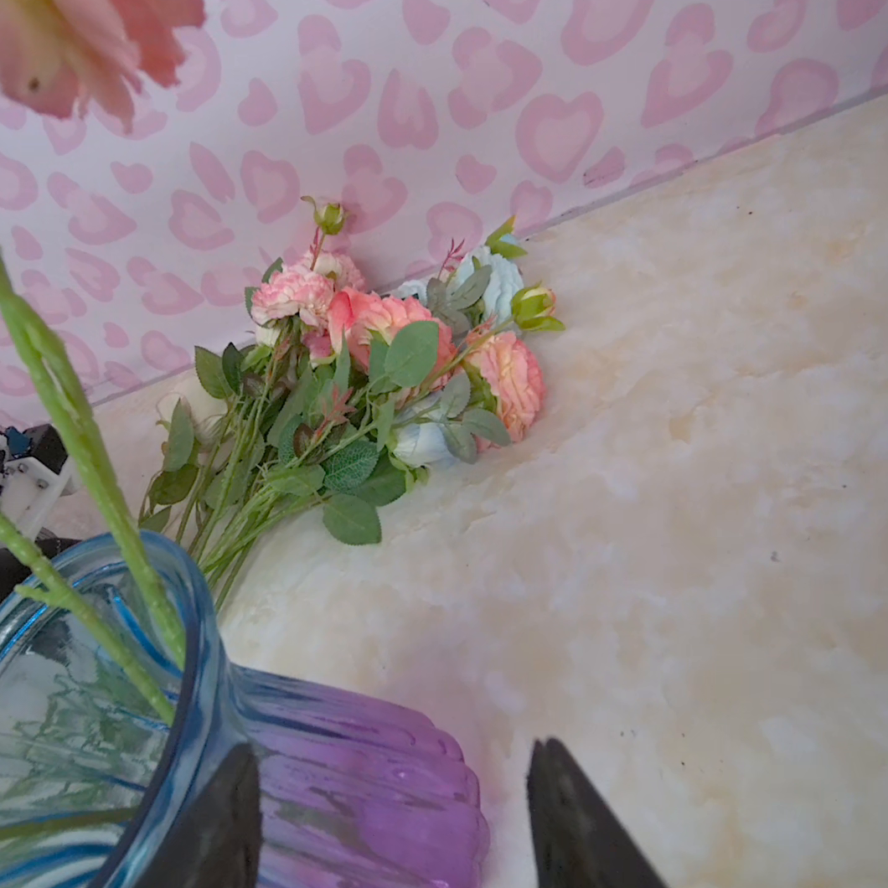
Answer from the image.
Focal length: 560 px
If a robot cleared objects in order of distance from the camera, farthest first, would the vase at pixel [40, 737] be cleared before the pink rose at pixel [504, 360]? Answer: No
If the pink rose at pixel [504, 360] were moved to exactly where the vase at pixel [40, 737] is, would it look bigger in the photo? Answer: Yes
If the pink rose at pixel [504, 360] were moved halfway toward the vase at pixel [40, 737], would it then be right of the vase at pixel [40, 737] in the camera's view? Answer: Yes
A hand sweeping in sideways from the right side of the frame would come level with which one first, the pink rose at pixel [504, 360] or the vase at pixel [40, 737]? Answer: The pink rose
